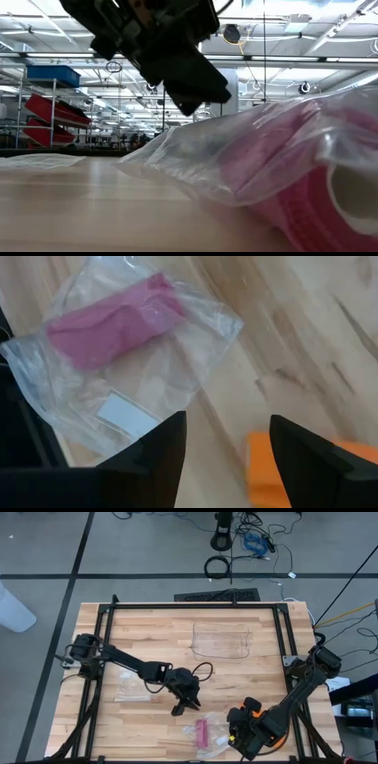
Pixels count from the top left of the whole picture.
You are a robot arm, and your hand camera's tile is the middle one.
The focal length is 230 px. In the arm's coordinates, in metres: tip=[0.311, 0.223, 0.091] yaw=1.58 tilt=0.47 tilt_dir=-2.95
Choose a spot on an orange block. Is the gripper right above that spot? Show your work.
Orange block: pixel (263, 466)
Spot straight below the gripper: (231, 414)
Error right in the picture: about 0.023 m
Error up in the picture: about -0.036 m
Picture right, in the arm's axes = (cos(yaw), sin(yaw)) = (cos(1.58), sin(1.58)) = (-0.009, 1.000)
Picture up, in the arm's axes = (-sin(yaw), cos(yaw)) = (-1.000, -0.009)
Move = error right * picture right + error up * picture up = 0.023 * (-0.009, 1.000) + (-0.036) * (-1.000, -0.009) = (0.036, 0.023) m
New position = tip + move = (0.311, 0.223) + (0.036, 0.023) = (0.347, 0.246) m
Length of the move = sqrt(0.036^2 + 0.023^2) = 0.043 m
Lined up (within 0.02 m)? 0.043 >= 0.02, so no
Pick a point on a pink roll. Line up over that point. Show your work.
Pink roll: pixel (117, 319)
Spot straight below the gripper: (231, 414)
Error right in the picture: about -0.108 m
Error up in the picture: about 0.090 m
Picture right, in the arm's axes = (cos(yaw), sin(yaw)) = (cos(1.58), sin(1.58)) = (-0.009, 1.000)
Picture up, in the arm's axes = (-sin(yaw), cos(yaw)) = (-1.000, -0.009)
Move = error right * picture right + error up * picture up = -0.108 * (-0.009, 1.000) + 0.090 * (-1.000, -0.009) = (-0.089, -0.109) m
New position = tip + move = (0.311, 0.223) + (-0.089, -0.109) = (0.222, 0.114) m
Length of the move = sqrt((-0.089)^2 + (-0.109)^2) = 0.141 m
Lined up to begin with (within 0.02 m)? 0.141 >= 0.02, so no
